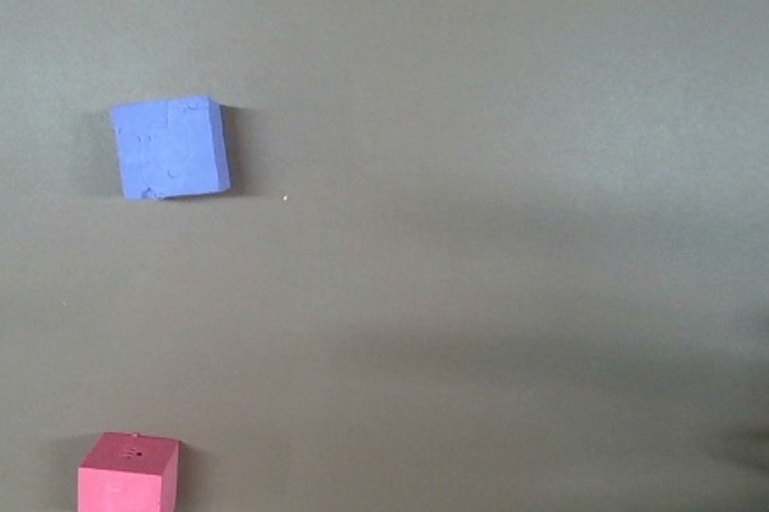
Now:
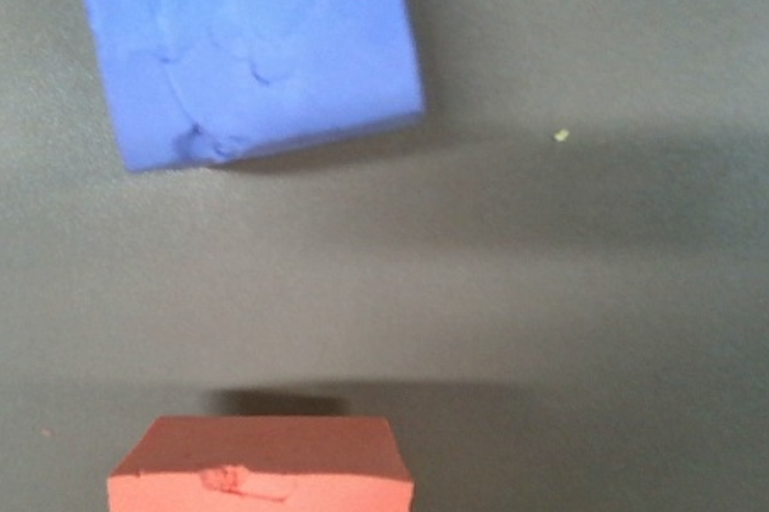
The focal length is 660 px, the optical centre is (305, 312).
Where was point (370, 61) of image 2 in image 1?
[205, 175]
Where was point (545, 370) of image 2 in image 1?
[278, 288]
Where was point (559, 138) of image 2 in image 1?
[284, 198]
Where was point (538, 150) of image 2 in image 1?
[274, 201]
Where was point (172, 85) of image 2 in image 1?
[142, 175]
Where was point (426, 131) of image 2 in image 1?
[235, 190]
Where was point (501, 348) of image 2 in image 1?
[261, 278]
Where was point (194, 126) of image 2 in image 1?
[148, 188]
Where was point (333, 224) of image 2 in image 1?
[197, 223]
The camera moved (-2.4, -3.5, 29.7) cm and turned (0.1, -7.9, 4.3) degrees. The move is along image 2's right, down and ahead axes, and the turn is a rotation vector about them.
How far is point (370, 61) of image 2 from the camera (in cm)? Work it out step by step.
Same point in image 1: (205, 175)
Lens distortion: small
With the camera's turn undone = (205, 175) rotated by (-0.1, 7.9, -4.3) degrees = (287, 182)
Shift in y = 182 - 61 = 121 px
Pixels from centre = 182 - 312 = -130 px
Depth = (focal length × move down - pixels from centre × move ahead) / shift = (660 × (-3.5) - (-130) × 29.7) / 121 = (-2310 - (-3861)) / 121 = 1551 / 121 = 12.8 cm
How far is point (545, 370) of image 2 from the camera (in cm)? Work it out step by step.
Same point in image 1: (278, 288)
Lens distortion: small
With the camera's turn undone = (278, 288) rotated by (-0.1, 7.9, -4.3) degrees = (367, 288)
Shift in x = 367 - 545 = -178 px
Pixels from centre = 367 - 305 = 62 px
Depth = (focal length × move right - pixels from centre × move ahead) / shift = (660 × (-2.4) - 62 × 29.7) / (-178) = (-1584 - 1841.4) / (-178) = -3425.4 / (-178) = 19.2 cm
